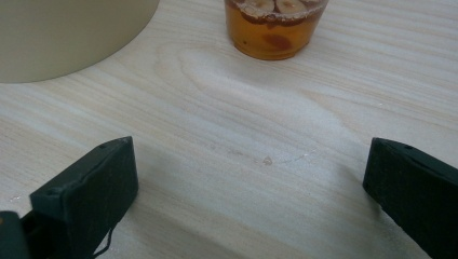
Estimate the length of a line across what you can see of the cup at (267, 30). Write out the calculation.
True span ≈ 4.3 cm
Edge pixels: (228, 30), (313, 30)
Span in the image = 313 − 228 = 85 px
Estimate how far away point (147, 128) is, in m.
0.108
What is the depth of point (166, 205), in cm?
9.2
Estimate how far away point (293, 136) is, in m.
0.106
